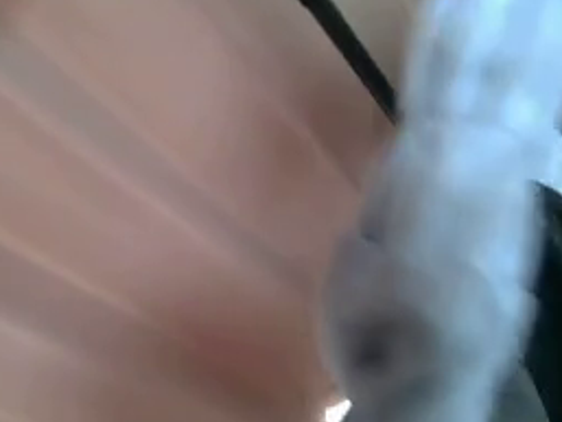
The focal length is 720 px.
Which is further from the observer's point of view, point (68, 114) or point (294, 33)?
point (294, 33)

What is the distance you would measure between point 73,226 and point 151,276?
0.427 ft

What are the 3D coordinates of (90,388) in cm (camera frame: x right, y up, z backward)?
(-20.5, -18.9, -73.3)

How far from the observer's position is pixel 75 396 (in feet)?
2.375

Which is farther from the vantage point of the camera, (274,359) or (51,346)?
(274,359)

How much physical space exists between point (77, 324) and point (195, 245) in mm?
183

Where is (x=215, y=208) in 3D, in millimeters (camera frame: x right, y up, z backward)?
(-87, 4, -906)

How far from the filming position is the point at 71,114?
2.283 feet

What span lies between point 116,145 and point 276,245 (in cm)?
33.1

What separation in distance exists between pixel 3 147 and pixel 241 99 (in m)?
0.362

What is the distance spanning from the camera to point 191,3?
832mm

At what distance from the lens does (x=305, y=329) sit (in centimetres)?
107.7

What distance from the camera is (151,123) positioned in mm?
815

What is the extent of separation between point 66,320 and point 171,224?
0.549ft

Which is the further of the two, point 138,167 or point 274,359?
point 274,359

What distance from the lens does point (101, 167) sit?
703mm

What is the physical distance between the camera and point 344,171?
1119 millimetres

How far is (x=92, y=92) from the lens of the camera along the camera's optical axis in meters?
0.748

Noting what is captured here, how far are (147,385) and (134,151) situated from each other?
0.892 feet

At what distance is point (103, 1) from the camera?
738 millimetres

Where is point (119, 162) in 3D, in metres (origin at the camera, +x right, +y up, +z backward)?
(-0.173, 0.052, -0.736)
